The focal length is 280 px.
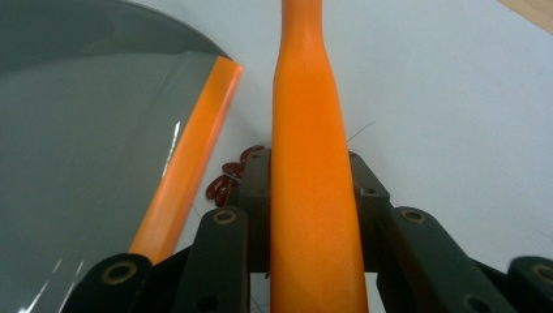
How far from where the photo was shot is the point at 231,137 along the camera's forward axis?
0.524ft

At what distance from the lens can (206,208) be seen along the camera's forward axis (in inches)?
5.53

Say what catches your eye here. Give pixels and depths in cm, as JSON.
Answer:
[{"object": "orange brush handle", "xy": [311, 171], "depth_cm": 8.0}]

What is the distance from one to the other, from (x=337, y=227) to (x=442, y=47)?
0.202 metres

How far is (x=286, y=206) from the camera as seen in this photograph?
7.5 centimetres

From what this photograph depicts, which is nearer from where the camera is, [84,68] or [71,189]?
[71,189]

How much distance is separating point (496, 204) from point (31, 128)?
0.257 m

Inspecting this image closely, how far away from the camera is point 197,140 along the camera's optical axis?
153 millimetres

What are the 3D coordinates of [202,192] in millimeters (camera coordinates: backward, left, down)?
(-144, 37, 18)

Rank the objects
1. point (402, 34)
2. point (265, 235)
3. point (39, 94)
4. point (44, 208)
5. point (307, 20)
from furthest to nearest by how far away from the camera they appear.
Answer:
point (402, 34) > point (39, 94) > point (44, 208) > point (307, 20) > point (265, 235)

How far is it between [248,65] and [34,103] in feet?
0.410

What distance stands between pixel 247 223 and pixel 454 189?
13.7 cm

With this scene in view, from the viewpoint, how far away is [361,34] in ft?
0.683

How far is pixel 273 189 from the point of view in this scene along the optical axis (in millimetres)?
80

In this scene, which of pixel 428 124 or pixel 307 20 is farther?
pixel 428 124

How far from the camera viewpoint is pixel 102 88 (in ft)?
0.550

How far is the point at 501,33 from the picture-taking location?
223 mm

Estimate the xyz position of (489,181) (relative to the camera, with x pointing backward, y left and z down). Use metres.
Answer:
(-0.161, -0.122, 0.015)
